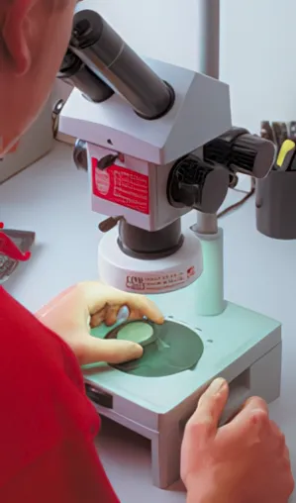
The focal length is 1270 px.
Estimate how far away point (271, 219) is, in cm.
158.2
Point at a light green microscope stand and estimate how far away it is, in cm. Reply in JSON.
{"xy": [181, 390], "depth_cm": 121.1}
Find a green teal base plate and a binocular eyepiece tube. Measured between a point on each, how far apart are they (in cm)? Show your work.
Green teal base plate: at (216, 356), depth ≈ 125.7 cm
Binocular eyepiece tube: at (119, 66), depth ≈ 104.8 cm
Gap across the image ≈ 27.2 cm
Depth gap = 125.7 − 104.8 = 20.9 cm
Total distance = √(gap across the image² + depth gap²) = √(27.2² + 20.9²) = 34.3 cm
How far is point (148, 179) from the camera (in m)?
1.12
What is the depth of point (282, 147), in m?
1.55
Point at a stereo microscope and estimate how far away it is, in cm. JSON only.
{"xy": [149, 244], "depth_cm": 118.1}
